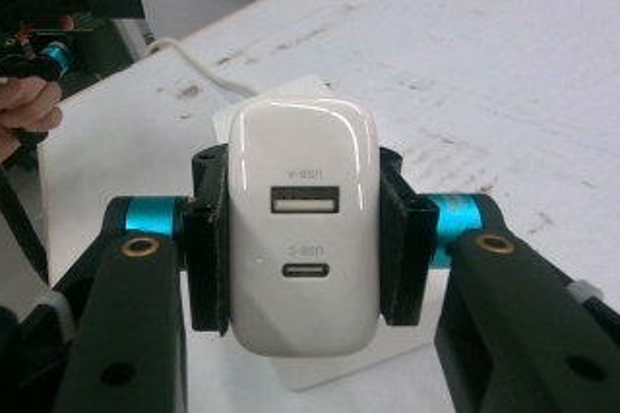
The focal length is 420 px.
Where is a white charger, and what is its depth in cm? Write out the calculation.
Position in the image: (303, 146)
Opposite edges: (304, 99), (304, 355)
Apparent size = 355 - 99 = 256 px
Real size ≈ 5.7 cm
Distance from the camera = focal length · real size / apparent size = 420 · 5.7 / 256 = 9.4 cm
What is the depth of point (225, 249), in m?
0.09
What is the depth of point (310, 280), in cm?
9.4
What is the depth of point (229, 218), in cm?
9.5
